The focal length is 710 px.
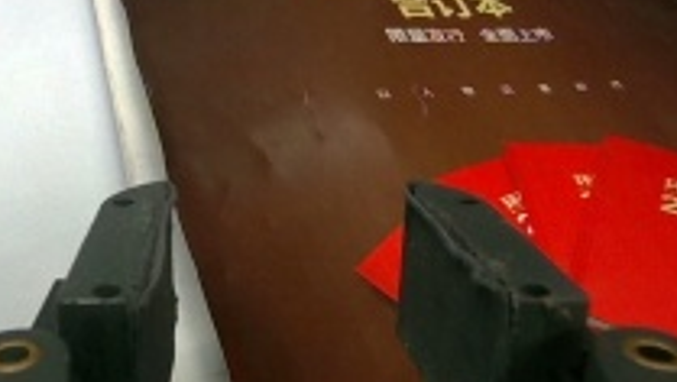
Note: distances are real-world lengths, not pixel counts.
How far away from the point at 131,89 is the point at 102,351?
11.1cm

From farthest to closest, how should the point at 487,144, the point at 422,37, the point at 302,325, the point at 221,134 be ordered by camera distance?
the point at 422,37
the point at 487,144
the point at 221,134
the point at 302,325

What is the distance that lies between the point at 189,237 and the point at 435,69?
0.09 m

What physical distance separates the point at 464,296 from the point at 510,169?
10.7 cm

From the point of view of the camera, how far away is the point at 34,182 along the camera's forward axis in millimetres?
147

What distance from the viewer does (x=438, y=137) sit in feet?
0.61

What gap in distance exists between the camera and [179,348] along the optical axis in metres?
0.13

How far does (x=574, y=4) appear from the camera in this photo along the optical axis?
9.67 inches

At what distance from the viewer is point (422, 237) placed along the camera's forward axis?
0.10m

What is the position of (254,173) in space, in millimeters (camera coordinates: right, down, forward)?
(-20, -4, 162)

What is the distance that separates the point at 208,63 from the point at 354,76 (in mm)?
40

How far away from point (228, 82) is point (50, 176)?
0.05 metres

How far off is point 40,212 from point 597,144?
0.482ft

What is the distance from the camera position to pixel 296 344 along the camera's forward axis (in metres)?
0.14

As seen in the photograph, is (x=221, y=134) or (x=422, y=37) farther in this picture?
(x=422, y=37)

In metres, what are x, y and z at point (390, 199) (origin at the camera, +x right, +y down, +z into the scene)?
(0.011, 0.002, 0.169)

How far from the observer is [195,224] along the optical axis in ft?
0.49

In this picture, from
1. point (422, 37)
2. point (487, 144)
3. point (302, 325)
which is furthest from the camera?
point (422, 37)

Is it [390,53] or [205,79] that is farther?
[390,53]

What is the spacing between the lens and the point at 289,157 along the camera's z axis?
168 mm

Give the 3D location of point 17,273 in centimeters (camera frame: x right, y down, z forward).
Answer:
(-6.4, 1.7, 13.3)

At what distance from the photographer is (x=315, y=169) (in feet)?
0.55

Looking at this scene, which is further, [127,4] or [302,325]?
[127,4]
